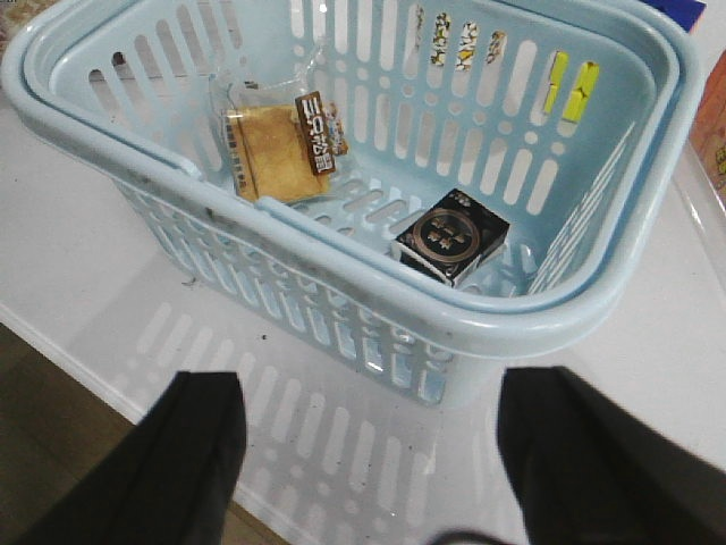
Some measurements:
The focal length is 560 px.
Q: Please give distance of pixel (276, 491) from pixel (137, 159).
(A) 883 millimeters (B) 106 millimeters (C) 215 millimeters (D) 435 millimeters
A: C
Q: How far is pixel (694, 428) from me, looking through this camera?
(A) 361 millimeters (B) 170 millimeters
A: A
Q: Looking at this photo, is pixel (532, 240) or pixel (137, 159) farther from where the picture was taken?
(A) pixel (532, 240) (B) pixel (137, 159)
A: A
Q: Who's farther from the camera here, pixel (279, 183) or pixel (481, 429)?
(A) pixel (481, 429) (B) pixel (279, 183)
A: B
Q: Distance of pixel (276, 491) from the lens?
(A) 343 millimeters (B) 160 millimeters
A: A
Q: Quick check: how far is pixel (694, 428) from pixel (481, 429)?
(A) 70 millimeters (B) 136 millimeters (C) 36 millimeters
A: B
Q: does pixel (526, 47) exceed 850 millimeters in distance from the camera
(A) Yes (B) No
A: B
